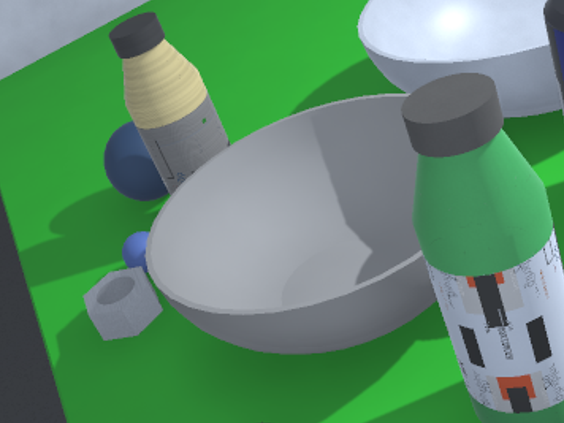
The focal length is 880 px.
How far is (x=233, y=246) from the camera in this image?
0.494 meters

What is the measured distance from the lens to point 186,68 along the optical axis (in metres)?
0.515

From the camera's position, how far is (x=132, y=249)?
1.736ft

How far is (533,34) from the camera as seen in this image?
609mm

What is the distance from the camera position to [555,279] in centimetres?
31.8

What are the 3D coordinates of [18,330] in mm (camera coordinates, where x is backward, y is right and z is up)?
(-1848, -568, -255)

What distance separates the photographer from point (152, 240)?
44.9cm

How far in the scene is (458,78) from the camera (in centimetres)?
30.3

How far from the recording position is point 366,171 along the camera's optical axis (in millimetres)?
504
